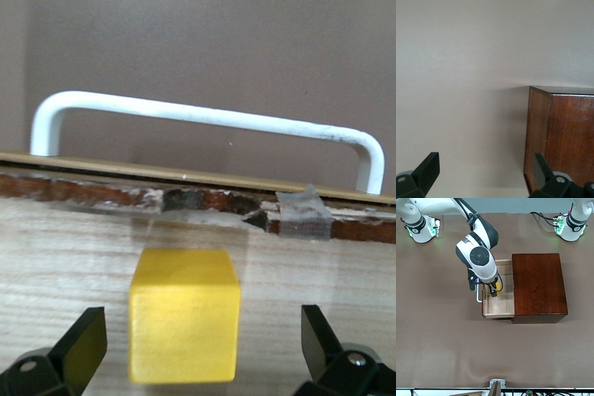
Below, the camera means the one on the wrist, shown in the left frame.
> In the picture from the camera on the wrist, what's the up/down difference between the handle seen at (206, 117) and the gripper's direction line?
Shift 9.4 centimeters up to line up.
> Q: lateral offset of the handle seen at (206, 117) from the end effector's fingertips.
Approximately 0.2 centimeters right.
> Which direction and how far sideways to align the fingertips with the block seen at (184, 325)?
Close to 0.7 centimeters left.
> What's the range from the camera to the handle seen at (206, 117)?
14.9 centimeters, roughly.
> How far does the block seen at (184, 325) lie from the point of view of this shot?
I'd say 13.9 centimeters.
